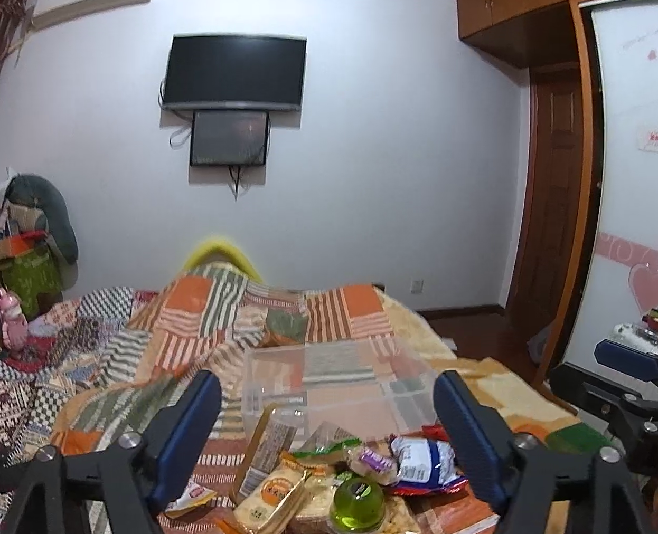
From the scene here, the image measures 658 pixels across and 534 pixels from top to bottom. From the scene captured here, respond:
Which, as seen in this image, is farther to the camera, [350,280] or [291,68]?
[350,280]

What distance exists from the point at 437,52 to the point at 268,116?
124.0 centimetres

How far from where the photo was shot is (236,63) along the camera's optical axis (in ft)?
4.60

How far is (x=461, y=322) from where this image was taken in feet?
7.19

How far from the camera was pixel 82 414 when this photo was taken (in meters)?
0.37

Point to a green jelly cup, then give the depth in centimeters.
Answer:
(358,498), 21.1 centimeters

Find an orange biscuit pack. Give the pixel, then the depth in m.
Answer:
(271, 499), 0.220 m

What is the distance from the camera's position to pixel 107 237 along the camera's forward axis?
149.5 centimetres

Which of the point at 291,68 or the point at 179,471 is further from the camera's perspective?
the point at 291,68

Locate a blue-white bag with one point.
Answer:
(421, 466)

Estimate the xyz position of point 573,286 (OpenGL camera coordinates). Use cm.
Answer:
(107.1, -6.4, -112.8)

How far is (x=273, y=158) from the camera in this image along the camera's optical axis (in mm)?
1667

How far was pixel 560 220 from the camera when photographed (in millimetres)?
1788

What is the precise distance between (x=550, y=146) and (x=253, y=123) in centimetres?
199.3

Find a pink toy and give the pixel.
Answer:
[13,319]

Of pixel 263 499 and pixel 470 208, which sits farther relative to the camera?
pixel 470 208

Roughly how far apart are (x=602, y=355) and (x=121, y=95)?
2030mm

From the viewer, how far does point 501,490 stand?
2.39 inches

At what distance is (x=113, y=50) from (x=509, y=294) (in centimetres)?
319.5

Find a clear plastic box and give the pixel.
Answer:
(328, 385)

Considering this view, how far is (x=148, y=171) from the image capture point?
148.8cm

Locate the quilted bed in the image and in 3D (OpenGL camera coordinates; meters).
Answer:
(128, 369), at (-0.429, -0.211, -0.569)

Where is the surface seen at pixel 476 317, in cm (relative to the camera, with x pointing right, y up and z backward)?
(113.9, -37.5, -229.9)
